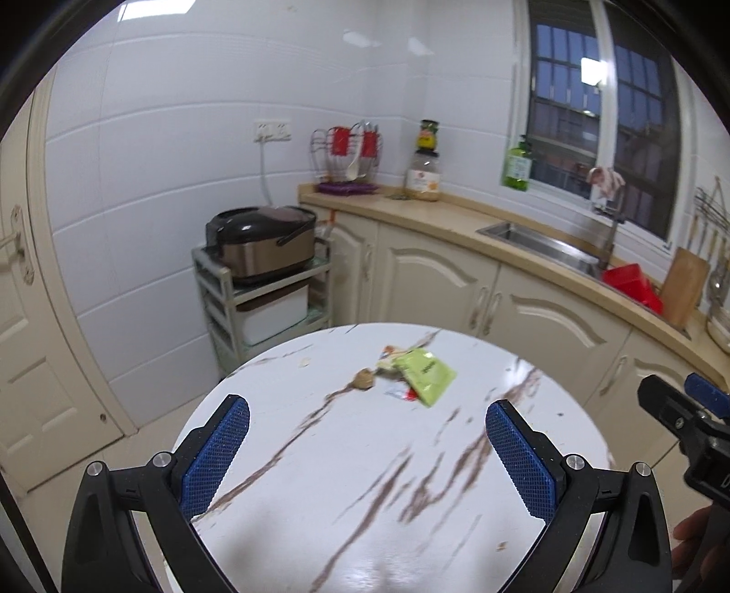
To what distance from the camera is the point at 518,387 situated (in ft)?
1.406

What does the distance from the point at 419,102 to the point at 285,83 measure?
0.719 metres

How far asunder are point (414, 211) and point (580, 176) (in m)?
0.893

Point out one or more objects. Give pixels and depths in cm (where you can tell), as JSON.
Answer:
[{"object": "round white marble table", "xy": [319, 478], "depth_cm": 28.2}, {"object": "green snack wrapper", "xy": [424, 373], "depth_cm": 42.2}, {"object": "door", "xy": [18, 365]}, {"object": "red-and-white scrap", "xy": [402, 393], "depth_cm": 40.7}, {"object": "rice cooker", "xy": [259, 246], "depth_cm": 88.4}, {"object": "small brown scrap", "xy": [363, 378], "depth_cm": 41.3}]

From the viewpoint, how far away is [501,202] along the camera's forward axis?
1.251m

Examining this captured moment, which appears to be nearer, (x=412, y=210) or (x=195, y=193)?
(x=195, y=193)

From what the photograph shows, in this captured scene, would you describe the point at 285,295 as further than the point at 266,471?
Yes

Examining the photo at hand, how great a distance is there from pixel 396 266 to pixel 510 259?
1.470 feet

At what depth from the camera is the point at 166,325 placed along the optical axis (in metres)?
0.981

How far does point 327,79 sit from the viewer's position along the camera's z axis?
100.7 centimetres

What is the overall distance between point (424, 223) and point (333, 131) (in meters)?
0.654

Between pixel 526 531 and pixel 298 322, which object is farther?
pixel 298 322

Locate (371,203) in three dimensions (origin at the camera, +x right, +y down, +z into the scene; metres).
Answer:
(0.017, -0.478, 1.131)

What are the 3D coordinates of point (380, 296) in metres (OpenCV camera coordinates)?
(0.058, -0.098, 1.223)

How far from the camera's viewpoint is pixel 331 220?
1.229m

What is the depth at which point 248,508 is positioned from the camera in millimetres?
236

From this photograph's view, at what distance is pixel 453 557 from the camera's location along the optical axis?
0.684ft

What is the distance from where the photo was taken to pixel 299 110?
100.8 cm
